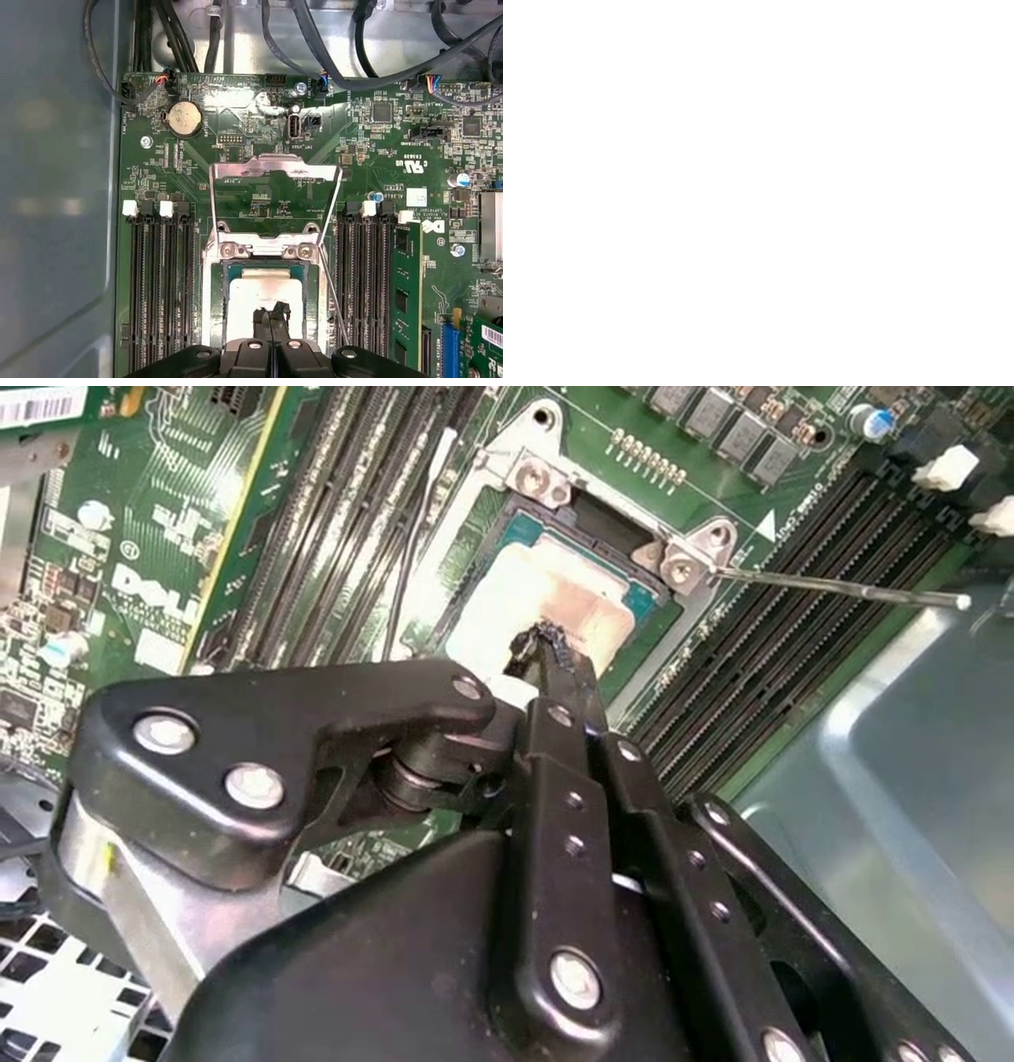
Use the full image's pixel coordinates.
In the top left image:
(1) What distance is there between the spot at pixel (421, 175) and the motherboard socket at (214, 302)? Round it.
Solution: ~15 centimeters
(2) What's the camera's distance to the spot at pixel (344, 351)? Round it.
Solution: ~10 centimeters
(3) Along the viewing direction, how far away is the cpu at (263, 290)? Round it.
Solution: ~18 centimeters
